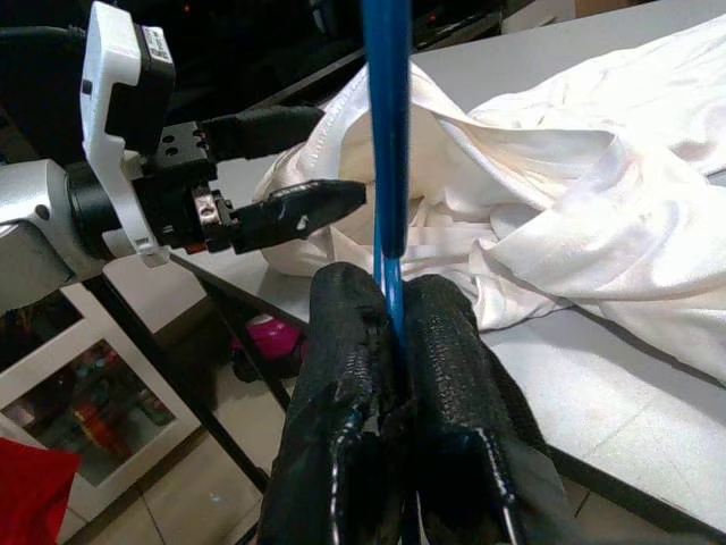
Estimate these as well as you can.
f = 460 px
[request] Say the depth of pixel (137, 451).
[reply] That's 1107 mm.
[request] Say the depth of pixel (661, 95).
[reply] That's 347 mm.
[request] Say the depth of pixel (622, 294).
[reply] That's 195 mm.
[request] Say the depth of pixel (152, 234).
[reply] That's 222 mm.
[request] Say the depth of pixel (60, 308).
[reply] That's 939 mm.
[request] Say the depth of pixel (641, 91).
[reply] That's 371 mm.
